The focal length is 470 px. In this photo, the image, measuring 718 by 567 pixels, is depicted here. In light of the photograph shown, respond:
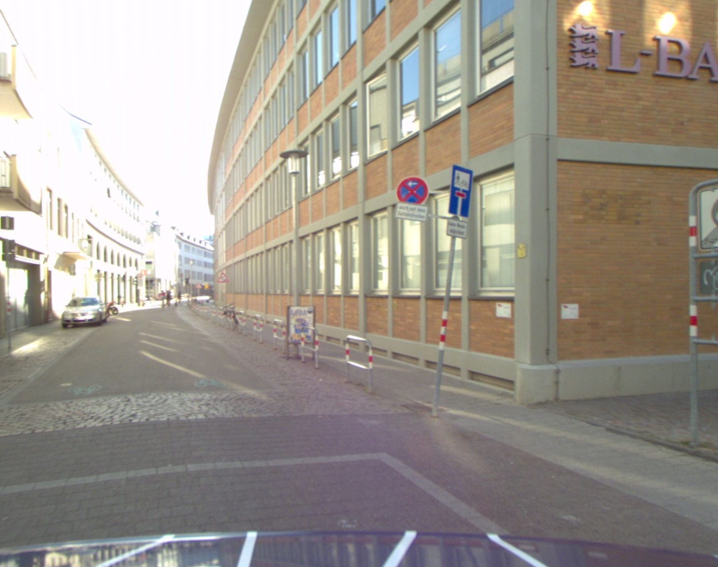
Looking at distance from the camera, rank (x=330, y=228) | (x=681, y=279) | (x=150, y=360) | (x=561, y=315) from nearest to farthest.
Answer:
(x=561, y=315) < (x=681, y=279) < (x=150, y=360) < (x=330, y=228)

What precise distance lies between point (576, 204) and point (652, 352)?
2589 millimetres

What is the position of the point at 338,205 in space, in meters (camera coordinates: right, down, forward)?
(-0.70, -2.16, 13.25)

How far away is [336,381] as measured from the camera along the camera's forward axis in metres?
9.33

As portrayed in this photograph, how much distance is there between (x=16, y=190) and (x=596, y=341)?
13.7 metres

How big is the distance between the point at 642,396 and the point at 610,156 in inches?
136

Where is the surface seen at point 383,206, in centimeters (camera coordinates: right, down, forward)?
(42, -171, 1093)

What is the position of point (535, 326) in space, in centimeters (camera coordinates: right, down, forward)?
(231, 60, 718)

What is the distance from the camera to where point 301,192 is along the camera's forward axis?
1637cm

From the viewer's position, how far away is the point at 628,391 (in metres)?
7.66

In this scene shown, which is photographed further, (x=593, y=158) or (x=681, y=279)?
(x=681, y=279)

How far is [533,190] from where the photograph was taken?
716cm

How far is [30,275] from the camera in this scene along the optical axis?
19.4 m

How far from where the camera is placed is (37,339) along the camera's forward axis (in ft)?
47.7

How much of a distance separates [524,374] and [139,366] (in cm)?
732

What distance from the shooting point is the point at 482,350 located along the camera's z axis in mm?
8148

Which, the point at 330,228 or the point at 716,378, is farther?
the point at 330,228

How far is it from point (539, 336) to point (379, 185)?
5360mm

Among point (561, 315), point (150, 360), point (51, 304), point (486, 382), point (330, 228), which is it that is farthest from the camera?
point (51, 304)

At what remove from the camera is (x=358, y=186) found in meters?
11.9

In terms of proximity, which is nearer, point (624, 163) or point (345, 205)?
point (624, 163)

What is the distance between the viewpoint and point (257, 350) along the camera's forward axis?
42.0 ft

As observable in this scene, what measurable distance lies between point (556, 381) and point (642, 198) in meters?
3.07
